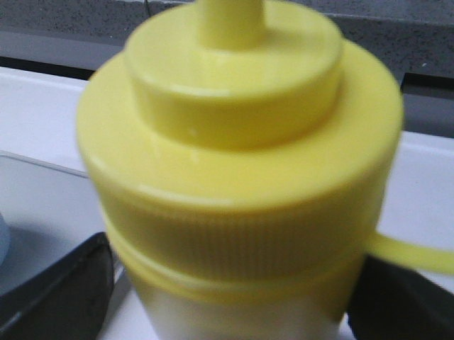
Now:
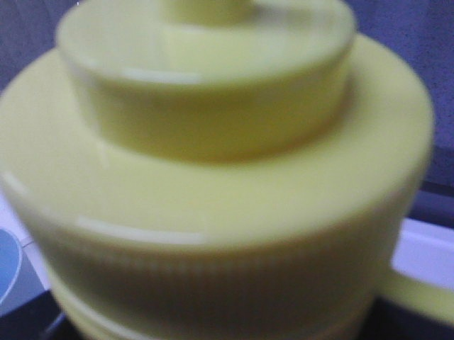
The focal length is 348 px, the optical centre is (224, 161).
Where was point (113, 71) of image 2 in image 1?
moved
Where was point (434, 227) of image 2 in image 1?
[445, 141]
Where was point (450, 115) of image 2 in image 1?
out of view
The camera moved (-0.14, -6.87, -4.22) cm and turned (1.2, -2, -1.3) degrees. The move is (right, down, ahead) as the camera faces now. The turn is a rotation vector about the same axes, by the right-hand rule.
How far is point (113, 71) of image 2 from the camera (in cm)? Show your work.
In image 1: it moved, so can't triangulate
Estimated depth: about 4.4 cm
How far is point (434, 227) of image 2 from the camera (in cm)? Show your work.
In image 1: (445, 141)
Lens distortion: small
Without the rotation = (445, 141) rotated by (-1.2, 2, 1.3) degrees = (463, 153)
Disparity in y = 153 - 227 = -74 px
Pixels from centre = 153 - 161 = -8 px
Depth = (focal length * move down - pixels from centre * move ahead) / disparity = (348 * (-6.87) - (-8) * (-4.22)) / (-74) = (-2390.76 - 33.76) / (-74) = -2424.52 / (-74) = 32.8 cm
